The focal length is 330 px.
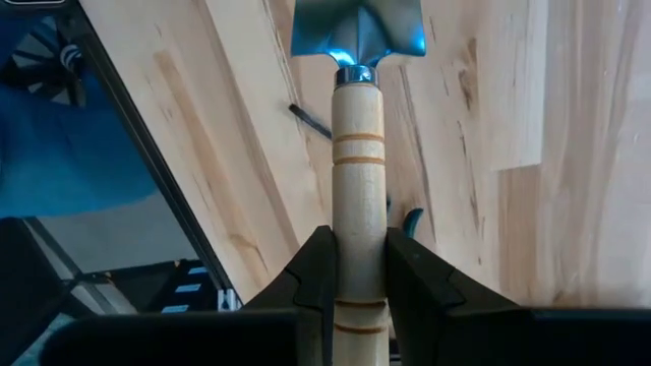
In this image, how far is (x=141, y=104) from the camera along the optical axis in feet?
0.92

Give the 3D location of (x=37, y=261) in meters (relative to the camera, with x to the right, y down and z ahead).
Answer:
(-1.542, 0.413, 1.697)

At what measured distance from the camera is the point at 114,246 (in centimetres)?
160.3

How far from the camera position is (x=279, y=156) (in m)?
0.29

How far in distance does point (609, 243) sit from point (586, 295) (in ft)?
0.23

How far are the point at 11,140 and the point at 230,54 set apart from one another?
563 millimetres

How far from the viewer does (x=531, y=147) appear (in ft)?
0.87

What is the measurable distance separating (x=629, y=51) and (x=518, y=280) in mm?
222

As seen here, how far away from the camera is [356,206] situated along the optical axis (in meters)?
0.10

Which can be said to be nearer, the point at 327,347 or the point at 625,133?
the point at 327,347

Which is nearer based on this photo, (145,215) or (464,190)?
(464,190)

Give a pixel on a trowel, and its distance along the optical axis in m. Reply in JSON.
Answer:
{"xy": [358, 133], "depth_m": 0.100}

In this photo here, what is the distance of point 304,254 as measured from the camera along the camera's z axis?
0.269 ft

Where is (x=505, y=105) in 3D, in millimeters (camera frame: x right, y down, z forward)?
(133, -60, 251)

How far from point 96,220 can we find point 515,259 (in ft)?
5.78

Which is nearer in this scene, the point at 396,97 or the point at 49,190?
the point at 396,97

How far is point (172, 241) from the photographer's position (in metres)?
1.53

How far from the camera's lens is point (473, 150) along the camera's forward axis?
10.69 inches
